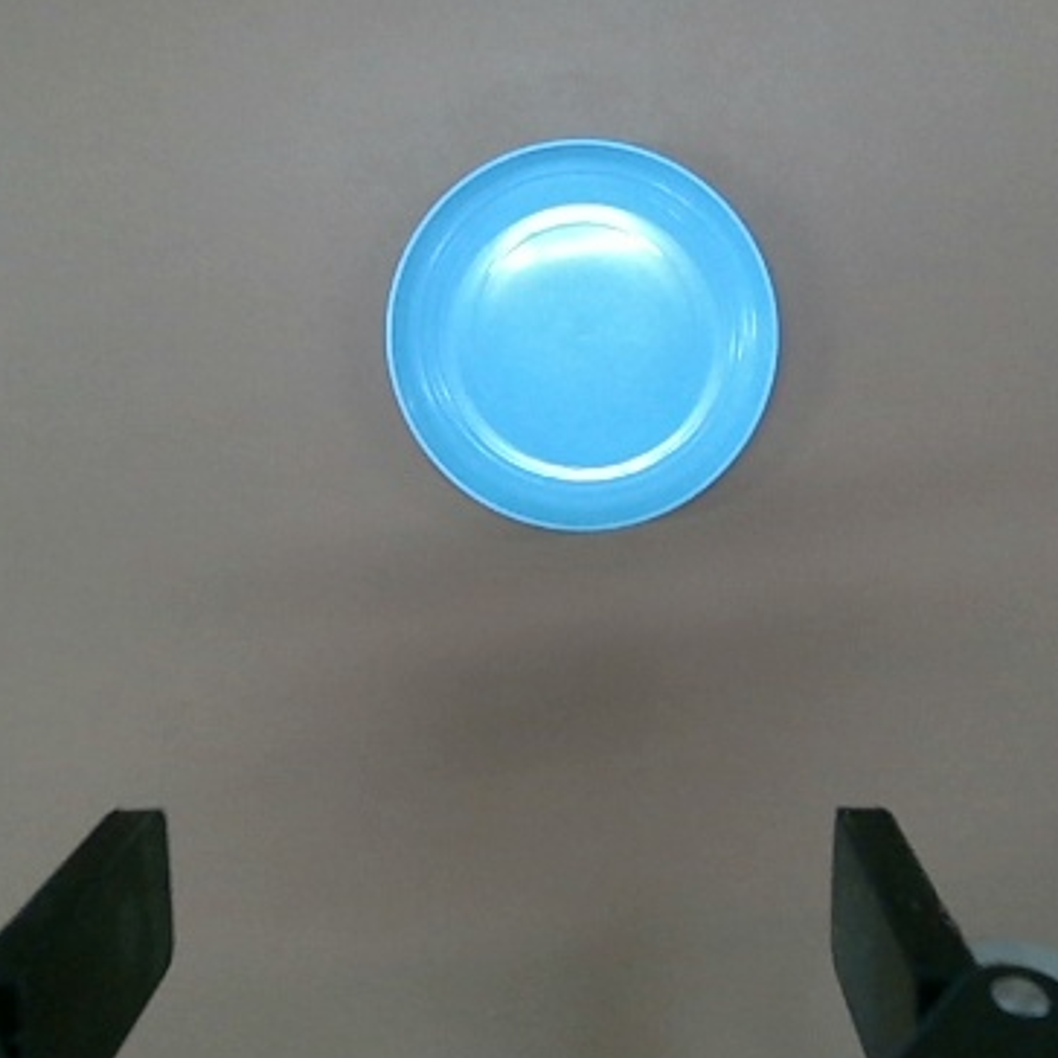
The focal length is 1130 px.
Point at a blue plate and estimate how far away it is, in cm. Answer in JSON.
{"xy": [582, 335], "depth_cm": 58.5}
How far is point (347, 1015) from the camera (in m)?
0.635
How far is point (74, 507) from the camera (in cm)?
60.7
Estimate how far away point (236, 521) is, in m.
0.606
